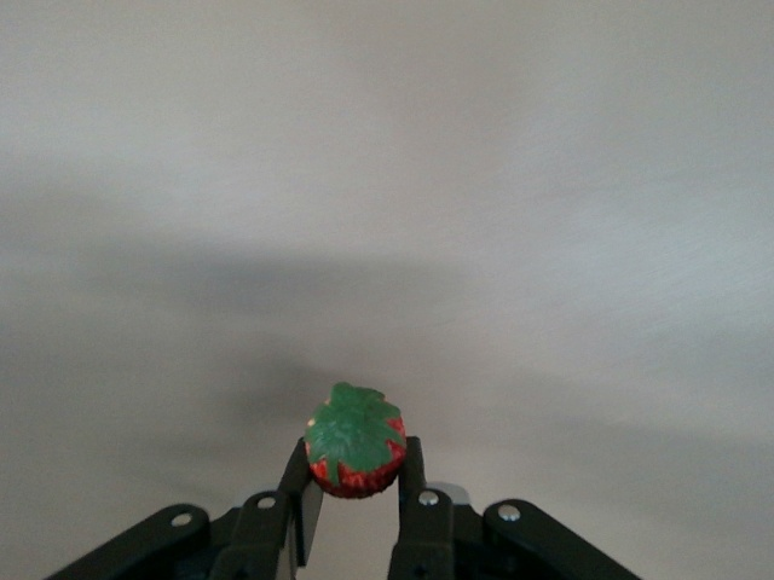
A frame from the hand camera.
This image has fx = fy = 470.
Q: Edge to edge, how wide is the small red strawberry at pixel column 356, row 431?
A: 0.029 m.
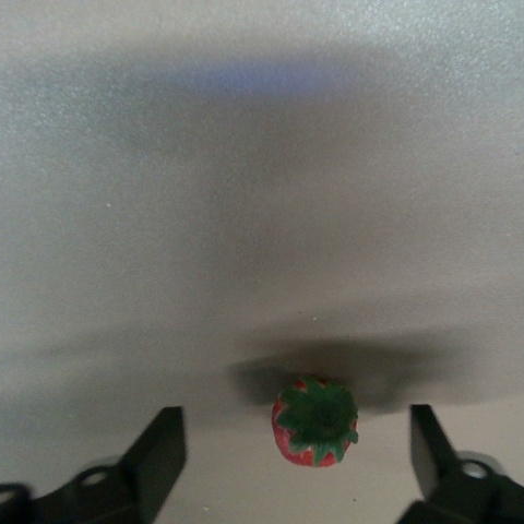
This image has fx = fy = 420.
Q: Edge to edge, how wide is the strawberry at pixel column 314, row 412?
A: 0.031 m.
